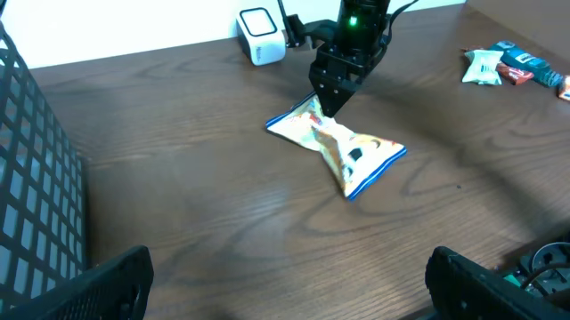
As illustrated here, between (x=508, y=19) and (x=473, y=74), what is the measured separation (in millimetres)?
387

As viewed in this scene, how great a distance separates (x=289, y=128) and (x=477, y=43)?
0.674 meters

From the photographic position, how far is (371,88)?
658 millimetres

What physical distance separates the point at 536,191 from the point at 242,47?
0.686m

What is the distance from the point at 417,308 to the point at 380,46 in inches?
13.76

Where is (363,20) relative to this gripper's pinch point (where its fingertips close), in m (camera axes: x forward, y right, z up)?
(0.238, 0.089, 0.195)

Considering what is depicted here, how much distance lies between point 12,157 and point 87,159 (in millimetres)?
262

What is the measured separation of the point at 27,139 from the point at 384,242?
448 mm

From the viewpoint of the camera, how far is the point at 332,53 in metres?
0.367

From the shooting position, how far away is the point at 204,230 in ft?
1.376

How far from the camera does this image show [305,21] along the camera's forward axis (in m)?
0.812

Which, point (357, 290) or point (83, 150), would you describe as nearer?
point (357, 290)

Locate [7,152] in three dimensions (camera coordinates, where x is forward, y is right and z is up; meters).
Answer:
(0.239, -0.234, 0.006)

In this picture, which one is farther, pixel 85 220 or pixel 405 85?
pixel 405 85

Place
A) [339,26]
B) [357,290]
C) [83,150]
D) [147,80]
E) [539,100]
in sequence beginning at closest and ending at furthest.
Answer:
[339,26] < [357,290] < [83,150] < [147,80] < [539,100]

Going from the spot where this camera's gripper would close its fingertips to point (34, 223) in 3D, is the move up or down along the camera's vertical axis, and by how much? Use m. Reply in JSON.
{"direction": "down", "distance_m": 0.023}

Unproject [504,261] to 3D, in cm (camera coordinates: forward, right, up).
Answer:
(41.9, 31.7, -14.9)

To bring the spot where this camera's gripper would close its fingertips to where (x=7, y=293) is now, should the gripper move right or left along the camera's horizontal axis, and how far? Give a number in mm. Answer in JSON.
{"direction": "left", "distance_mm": 195}

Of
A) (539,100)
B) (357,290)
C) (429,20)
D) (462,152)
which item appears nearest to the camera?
(357,290)

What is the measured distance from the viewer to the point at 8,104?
259mm

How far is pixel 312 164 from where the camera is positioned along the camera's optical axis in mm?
511

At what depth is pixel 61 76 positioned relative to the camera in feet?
2.019

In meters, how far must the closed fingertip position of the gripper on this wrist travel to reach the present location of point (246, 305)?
0.311

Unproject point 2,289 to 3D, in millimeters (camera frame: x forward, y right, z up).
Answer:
(196, -195, -88)

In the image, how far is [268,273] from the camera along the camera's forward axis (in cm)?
38.8

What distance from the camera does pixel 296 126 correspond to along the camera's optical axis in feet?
1.784
